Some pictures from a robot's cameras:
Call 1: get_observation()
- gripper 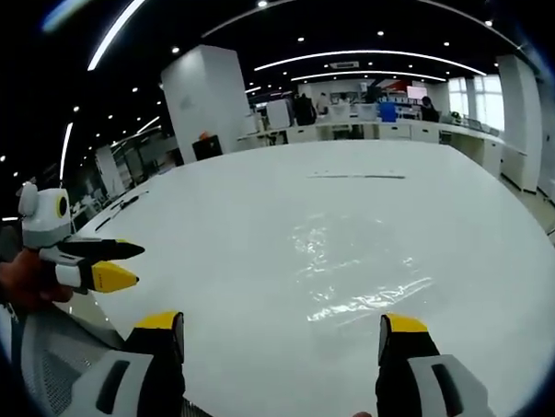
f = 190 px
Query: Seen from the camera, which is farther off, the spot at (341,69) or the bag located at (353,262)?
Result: the spot at (341,69)
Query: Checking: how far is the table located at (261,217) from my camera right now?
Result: 41.8 cm
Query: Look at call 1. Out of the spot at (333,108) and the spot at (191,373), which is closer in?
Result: the spot at (191,373)
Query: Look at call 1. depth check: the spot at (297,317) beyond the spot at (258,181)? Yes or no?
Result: no
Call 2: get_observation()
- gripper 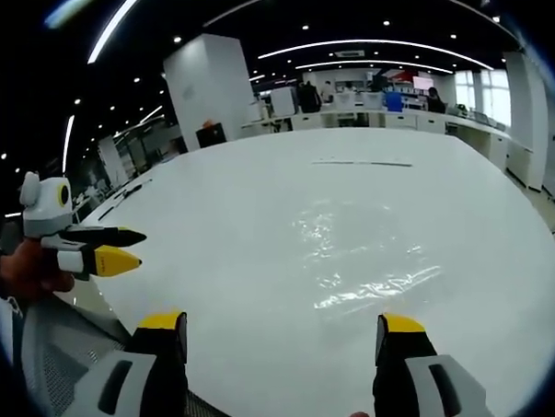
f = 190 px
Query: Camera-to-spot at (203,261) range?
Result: 28.7 cm
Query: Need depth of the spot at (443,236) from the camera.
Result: 21.2 cm
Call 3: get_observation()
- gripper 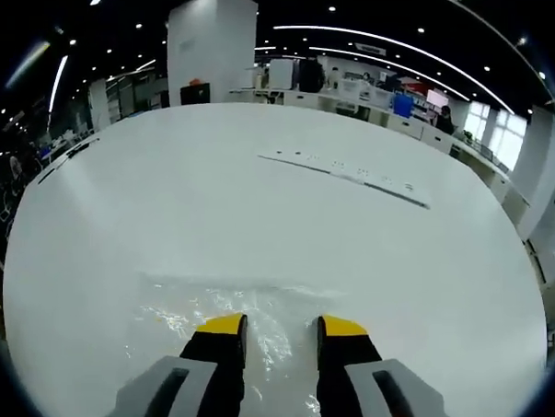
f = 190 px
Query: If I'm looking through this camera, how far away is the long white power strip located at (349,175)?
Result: 29.0 cm
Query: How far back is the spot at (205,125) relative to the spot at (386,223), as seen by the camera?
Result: 31.8 cm
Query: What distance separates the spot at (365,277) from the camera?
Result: 14.7 cm
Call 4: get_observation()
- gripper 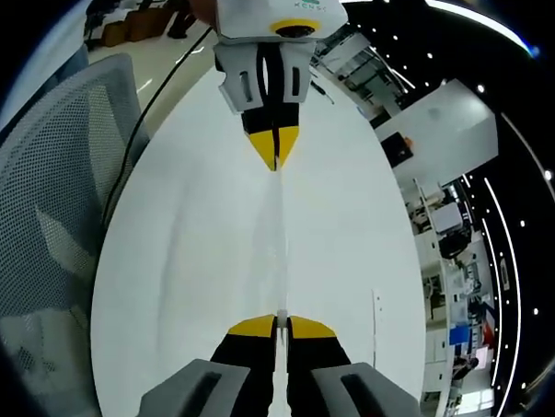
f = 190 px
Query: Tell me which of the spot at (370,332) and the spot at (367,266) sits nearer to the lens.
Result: the spot at (370,332)
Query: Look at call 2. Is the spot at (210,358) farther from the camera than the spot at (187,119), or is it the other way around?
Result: the spot at (187,119)
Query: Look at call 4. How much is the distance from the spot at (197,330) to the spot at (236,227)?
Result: 16.5 cm
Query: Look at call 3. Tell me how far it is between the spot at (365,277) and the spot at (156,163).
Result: 37.5 cm
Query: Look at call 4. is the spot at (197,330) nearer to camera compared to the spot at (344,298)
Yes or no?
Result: yes
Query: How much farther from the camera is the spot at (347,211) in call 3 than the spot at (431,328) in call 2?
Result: 9.9 cm
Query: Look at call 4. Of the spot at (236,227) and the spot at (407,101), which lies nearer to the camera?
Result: the spot at (236,227)
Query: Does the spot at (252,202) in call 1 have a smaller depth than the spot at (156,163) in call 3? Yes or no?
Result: no
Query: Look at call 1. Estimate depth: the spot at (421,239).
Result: 24.9 cm
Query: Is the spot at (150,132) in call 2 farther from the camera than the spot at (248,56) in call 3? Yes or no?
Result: yes
